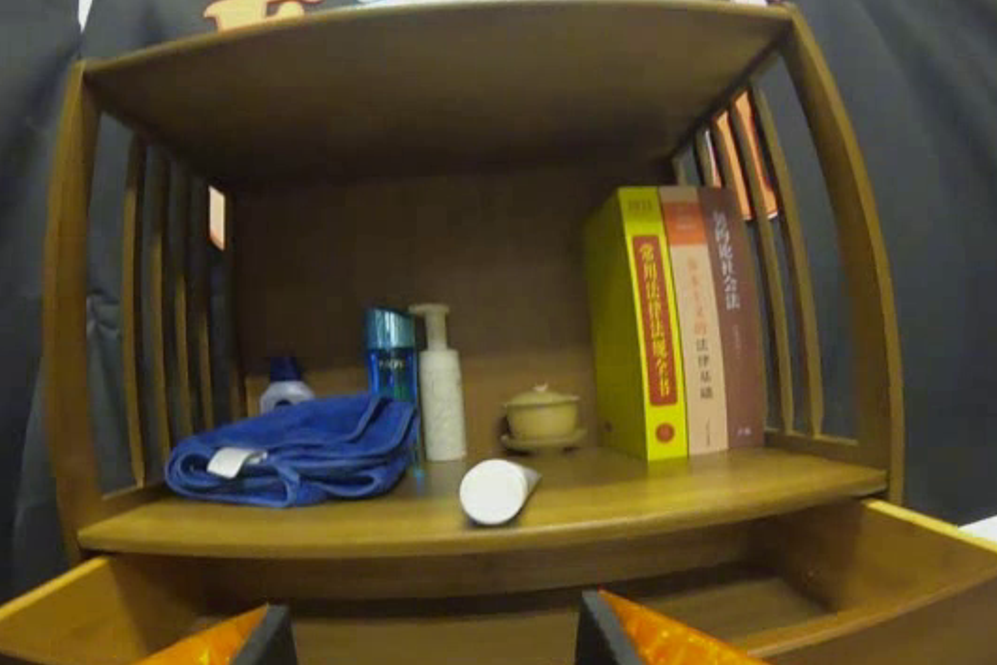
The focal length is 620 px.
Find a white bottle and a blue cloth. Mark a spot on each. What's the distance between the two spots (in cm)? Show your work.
White bottle: at (438, 363), depth ≈ 64.9 cm
Blue cloth: at (329, 442), depth ≈ 47.0 cm
Difference in the image plane ≈ 11.2 cm
Depth difference = 64.9 - 47.0 = 17.9 cm
Straight-line distance = √(difference in the image plane² + depth difference²) = √(11.2² + 17.9²) = 21.1 cm
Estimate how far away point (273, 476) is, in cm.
44.3
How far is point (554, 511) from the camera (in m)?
0.384
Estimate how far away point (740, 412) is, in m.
0.500
